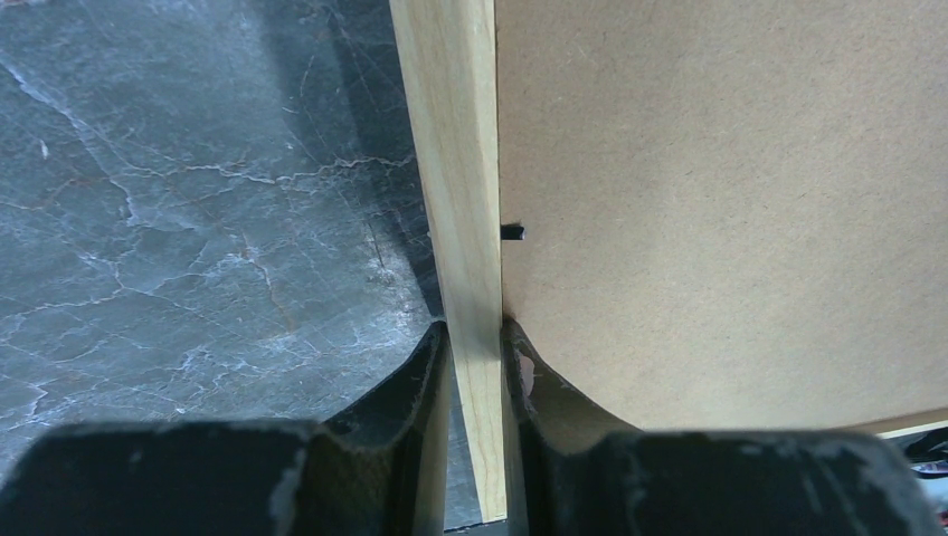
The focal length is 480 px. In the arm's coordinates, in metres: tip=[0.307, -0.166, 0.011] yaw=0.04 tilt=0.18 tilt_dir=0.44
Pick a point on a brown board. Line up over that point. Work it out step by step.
Brown board: at (722, 127)
Where the gripper would land: (475, 330)
Gap right in the picture ~ 0.058 m
Gap up in the picture ~ 0.064 m
Picture right, in the arm's axes = (cos(yaw), sin(yaw)) = (cos(0.04), sin(0.04)) = (0.999, 0.040)
Picture up, in the arm's axes = (-sin(yaw), cos(yaw)) = (-0.040, 0.999)
Move = gap right * picture right + gap up * picture up = 0.058 * (0.999, 0.040) + 0.064 * (-0.040, 0.999) = (0.055, 0.066) m
Target = tip + move = (0.307, -0.166) + (0.055, 0.066) = (0.362, -0.100) m
Distance to move = sqrt(0.055**2 + 0.066**2) = 0.086 m
Lined up already (within 0.02 m)? 0.086 >= 0.02, so no
